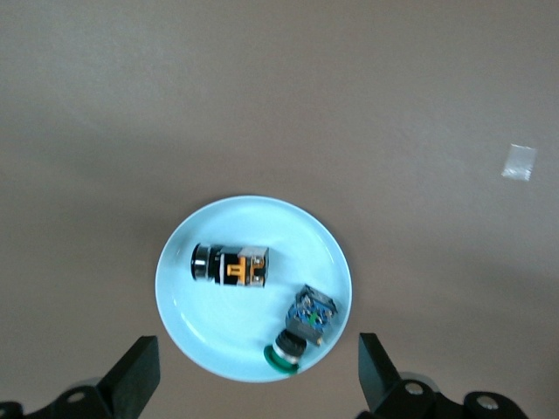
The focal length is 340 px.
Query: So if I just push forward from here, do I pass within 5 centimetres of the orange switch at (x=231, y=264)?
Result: yes
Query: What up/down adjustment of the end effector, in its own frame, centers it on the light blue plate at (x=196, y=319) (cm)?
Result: 5.9 centimetres down
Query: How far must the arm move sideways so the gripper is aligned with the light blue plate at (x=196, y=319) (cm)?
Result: 7.5 centimetres to the left
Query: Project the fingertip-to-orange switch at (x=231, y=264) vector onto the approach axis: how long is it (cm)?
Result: roughly 13.2 centimetres
